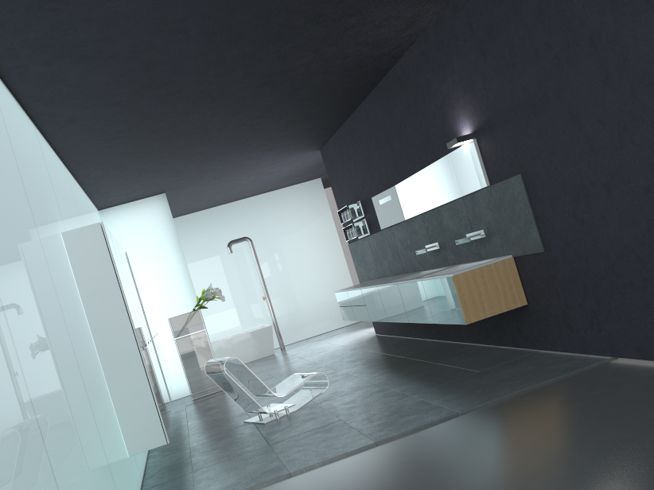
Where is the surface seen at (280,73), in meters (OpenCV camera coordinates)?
(-0.53, -1.94, 8.07)

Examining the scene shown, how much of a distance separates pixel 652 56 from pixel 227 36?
11.5 ft

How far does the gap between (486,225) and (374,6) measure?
2698mm

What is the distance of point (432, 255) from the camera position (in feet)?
32.1

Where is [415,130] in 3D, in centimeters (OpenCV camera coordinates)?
(114, -148, 920)

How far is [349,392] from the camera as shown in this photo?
27.9 feet

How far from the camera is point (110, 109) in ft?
24.5

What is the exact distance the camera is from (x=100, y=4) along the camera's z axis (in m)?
5.07

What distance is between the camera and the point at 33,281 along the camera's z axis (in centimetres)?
450

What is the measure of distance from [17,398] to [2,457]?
1.75ft

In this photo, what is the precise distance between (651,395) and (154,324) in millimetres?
9191

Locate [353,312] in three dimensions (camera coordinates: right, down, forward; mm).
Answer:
(450, 1141, 11921)

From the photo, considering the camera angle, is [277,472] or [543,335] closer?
[277,472]

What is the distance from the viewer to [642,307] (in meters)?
5.78

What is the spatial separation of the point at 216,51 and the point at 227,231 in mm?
10734

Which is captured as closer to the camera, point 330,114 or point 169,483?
point 169,483

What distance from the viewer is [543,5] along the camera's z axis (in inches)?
234

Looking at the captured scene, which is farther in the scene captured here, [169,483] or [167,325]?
[167,325]

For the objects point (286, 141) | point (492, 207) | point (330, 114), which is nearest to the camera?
point (492, 207)

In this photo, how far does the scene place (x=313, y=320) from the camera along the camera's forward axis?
1749cm

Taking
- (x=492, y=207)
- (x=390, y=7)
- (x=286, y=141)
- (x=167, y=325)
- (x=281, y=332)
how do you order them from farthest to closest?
(x=281, y=332) → (x=167, y=325) → (x=286, y=141) → (x=492, y=207) → (x=390, y=7)

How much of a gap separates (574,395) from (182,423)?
20.0 feet

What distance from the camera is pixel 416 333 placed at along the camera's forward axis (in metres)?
11.5
